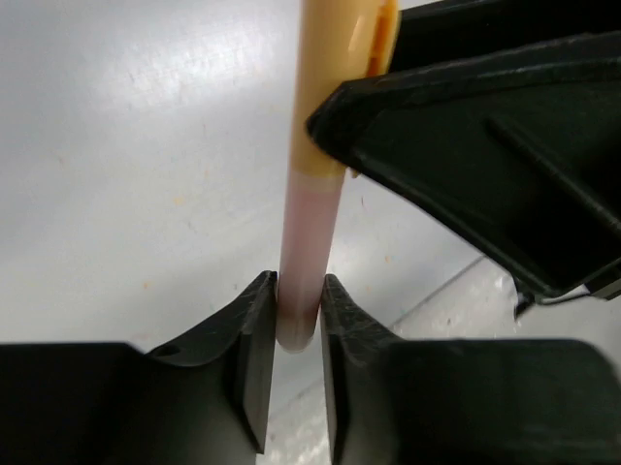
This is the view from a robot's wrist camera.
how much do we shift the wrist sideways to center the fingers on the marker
1.2cm right
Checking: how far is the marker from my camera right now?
7.2cm
